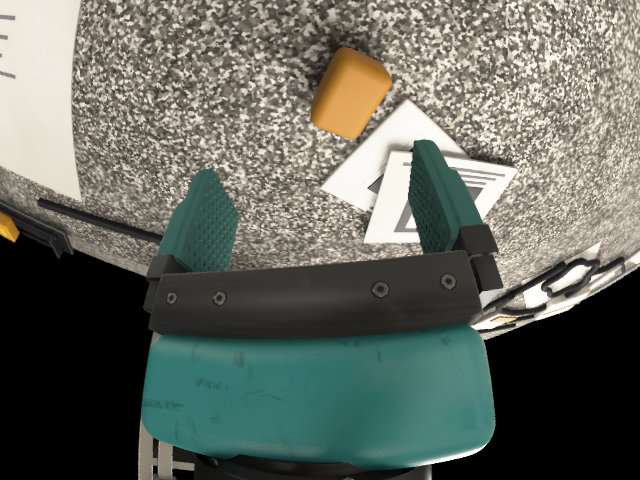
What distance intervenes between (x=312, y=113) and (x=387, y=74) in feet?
0.195

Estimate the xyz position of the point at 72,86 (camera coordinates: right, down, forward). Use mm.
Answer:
(-242, -150, 144)

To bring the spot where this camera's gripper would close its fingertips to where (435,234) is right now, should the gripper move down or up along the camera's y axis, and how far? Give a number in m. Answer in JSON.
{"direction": "down", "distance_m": 0.028}

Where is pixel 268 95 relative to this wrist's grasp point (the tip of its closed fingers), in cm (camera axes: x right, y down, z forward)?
(-3.9, -8.8, 6.3)

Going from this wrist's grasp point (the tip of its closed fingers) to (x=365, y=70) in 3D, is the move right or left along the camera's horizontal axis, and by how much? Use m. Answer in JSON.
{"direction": "right", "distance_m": 0.031}

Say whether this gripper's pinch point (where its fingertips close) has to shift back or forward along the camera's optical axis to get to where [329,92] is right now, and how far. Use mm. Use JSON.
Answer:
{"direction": "forward", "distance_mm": 26}

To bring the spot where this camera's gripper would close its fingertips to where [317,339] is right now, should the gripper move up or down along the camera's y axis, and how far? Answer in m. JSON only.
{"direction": "down", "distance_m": 0.054}

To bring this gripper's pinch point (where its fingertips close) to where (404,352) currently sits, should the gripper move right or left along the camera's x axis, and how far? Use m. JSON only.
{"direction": "right", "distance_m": 0.021}

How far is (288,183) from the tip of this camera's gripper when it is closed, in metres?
0.152

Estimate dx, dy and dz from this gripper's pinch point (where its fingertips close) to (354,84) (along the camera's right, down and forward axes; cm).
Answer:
(2.5, -7.0, 2.0)

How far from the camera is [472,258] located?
0.071m

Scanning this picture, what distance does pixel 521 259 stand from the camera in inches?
16.37

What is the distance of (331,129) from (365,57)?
0.059 m

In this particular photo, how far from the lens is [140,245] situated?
1.224 feet

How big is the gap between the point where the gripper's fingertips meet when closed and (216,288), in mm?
77

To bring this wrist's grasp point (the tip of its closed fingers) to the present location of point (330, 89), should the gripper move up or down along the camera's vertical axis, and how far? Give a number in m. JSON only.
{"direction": "up", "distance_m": 0.068}

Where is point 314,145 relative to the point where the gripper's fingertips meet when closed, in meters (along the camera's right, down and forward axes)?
(-0.003, -0.058, 0.106)

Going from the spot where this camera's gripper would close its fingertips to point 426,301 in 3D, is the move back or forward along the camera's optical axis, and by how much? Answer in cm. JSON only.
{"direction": "back", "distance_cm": 6.9}

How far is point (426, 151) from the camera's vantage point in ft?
0.330

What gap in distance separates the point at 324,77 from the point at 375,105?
43 millimetres
